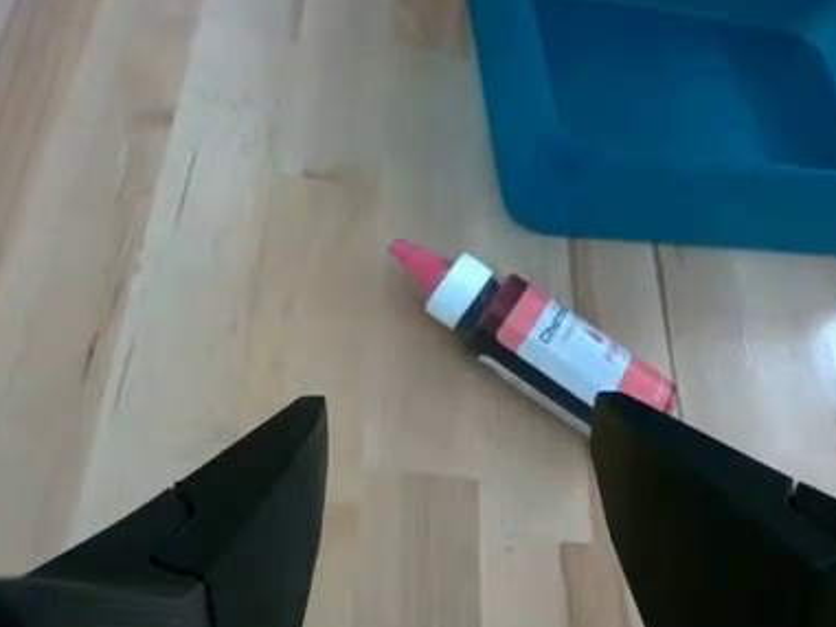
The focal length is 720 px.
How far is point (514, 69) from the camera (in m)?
0.30
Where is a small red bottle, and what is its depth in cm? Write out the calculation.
Position in the image: (536, 343)
Edges: (499, 373), (550, 299)
Size in the image = √((550 − 499)² + (373 − 299)²) = 90 px
Physical size ≈ 3.3 cm
Depth = focal length × physical size / size in the image = 720 × 3.3 / 90 = 26.4 cm
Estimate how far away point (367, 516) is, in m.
0.24
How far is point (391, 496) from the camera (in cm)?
24.7
